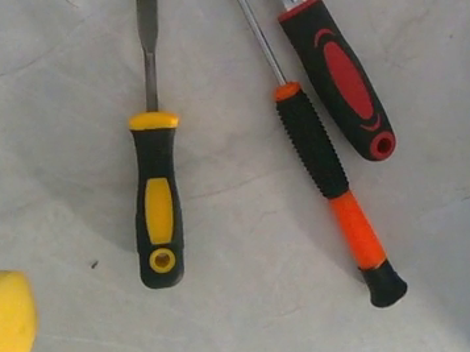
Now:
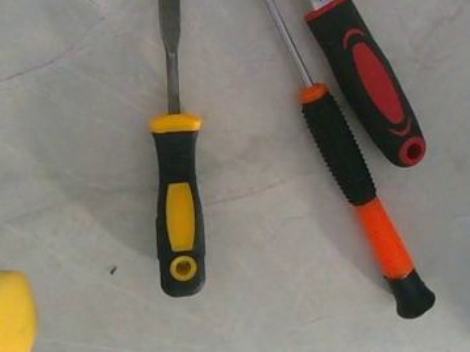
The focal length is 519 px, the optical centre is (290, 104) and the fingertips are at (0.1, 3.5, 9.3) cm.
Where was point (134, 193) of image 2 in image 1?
[114, 189]
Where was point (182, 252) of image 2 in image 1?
[161, 245]
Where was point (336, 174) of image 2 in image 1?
[310, 169]
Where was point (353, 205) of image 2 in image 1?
[327, 198]
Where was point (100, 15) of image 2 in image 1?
[80, 17]
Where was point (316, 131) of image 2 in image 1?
[290, 127]
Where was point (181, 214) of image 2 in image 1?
[159, 208]
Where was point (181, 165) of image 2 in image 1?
[159, 161]
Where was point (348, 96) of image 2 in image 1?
[320, 94]
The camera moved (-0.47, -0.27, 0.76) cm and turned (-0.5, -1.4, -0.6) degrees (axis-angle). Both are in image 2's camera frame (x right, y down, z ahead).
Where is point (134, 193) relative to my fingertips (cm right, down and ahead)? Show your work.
Same point in image 1: (114, 189)
Lens distortion: small
Without the rotation = (114, 189) rotated by (0.5, 1.4, 0.6) degrees = (127, 182)
Parallax in y = 182 − 193 = -11 px
Pixels from centre = 182 − 104 = 78 px
Depth = (focal length × move down − pixels from centre × move ahead) / parallax = (519 × (-0.27) − 78 × 0.76) / (-11) = (-140.13 − 59.28) / (-11) = -199.41 / (-11) = 18.1 cm
Right of the camera = (x − centre x) × depth / focal length = (134 − 290) × 18.1 / 519 = -5.4 cm
Down from the camera = (y − centre y) × depth / focal length = (193 − 104) × 18.1 / 519 = 3.1 cm
Offset = (right, down, depth) − fingertips = (-5.4, 3.1, 18.1) − (0.1, 3.5, 9.3) = (-5.5, -0.4, 8.8) cm
Would the fingertips close on that exact spot? no
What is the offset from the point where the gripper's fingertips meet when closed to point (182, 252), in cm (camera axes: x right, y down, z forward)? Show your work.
Same point in image 1: (161, 245)
Lens distortion: small
Without the rotation = (161, 245) rotated by (0.5, 1.4, 0.6) degrees = (173, 238)
Parallax in y = 238 − 252 = -14 px
Pixels from centre = 238 − 104 = 134 px
Depth = (focal length × move down − pixels from centre × move ahead) / parallax = (519 × (-0.27) − 134 × 0.76) / (-14) = (-140.13 − 101.84) / (-14) = -241.97 / (-14) = 17.3 cm
Right of the camera = (x − centre x) × depth / focal length = (182 − 290) × 17.3 / 519 = -3.6 cm
Down from the camera = (y − centre y) × depth / focal length = (252 − 104) × 17.3 / 519 = 4.9 cm
Offset = (right, down, depth) − fingertips = (-3.6, 4.9, 17.3) − (0.1, 3.5, 9.3) = (-3.7, 1.4, 8.0) cm
Would the fingertips close on that exact spot? no
